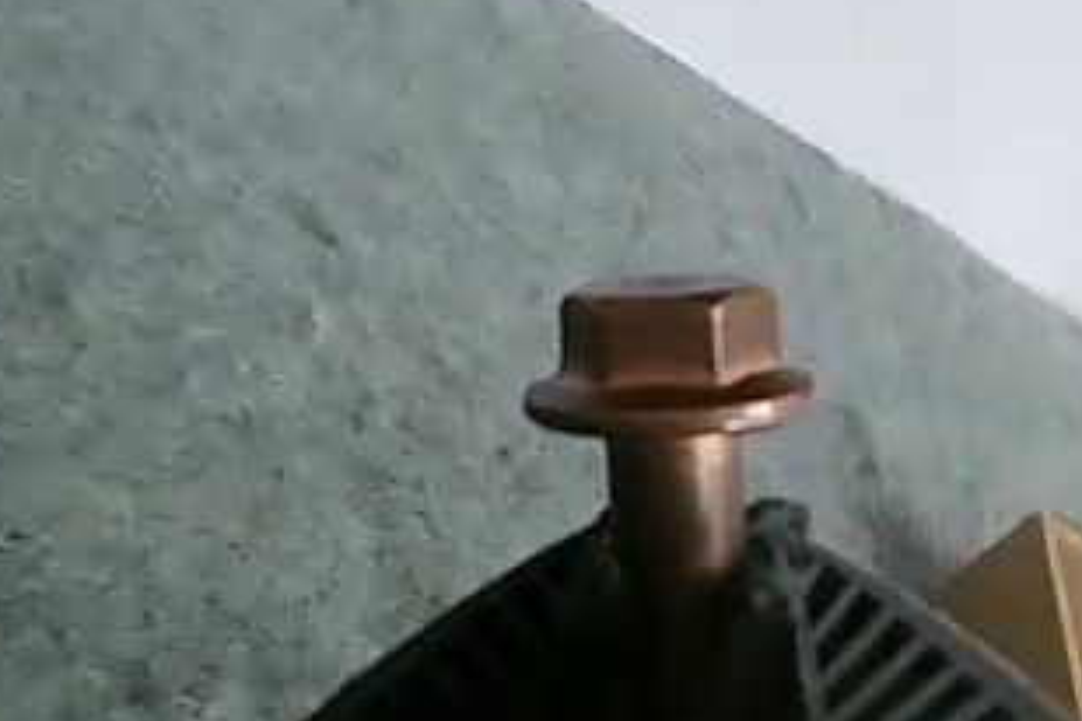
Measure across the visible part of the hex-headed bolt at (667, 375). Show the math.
True size ≈ 1.1 cm
Opposite edges: (665, 277), (669, 431)
Size in pixels = sqrt((669 - 665)^2 + (431 - 277)^2) = 154 px
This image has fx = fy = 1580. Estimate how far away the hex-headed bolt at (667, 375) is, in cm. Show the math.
Depth = focal length * true size / size in pixels = 1580 * 1.1 / 154 = 11.3 cm
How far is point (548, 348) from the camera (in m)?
0.35
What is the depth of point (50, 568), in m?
0.23
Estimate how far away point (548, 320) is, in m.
0.36
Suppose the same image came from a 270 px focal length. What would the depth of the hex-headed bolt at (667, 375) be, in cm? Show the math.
Depth = focal length * true size / size in pixels = 270 * 1.1 / 154 = 1.9 cm
